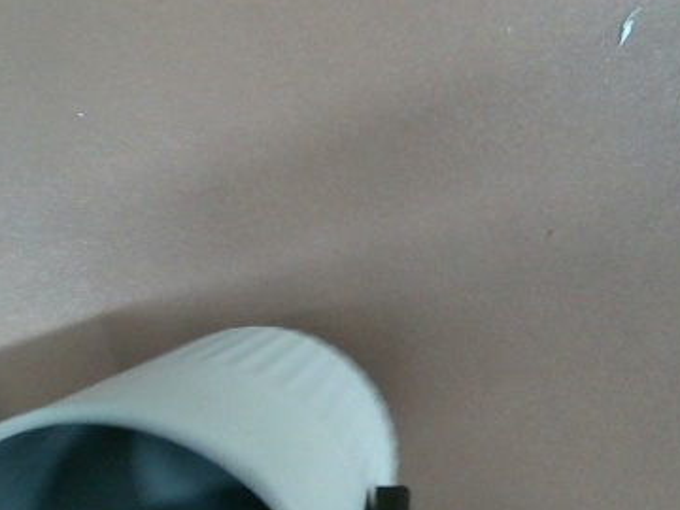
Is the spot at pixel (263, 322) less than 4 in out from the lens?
No.
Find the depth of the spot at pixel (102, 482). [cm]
Looks like 19.5 cm.
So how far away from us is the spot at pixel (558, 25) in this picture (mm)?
Close to 211 mm.
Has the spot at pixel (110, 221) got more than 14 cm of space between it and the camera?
Yes.
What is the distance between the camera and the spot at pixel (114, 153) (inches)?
Maybe 9.5 in.
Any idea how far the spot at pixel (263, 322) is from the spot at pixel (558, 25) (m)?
Straight line: 0.128 m.
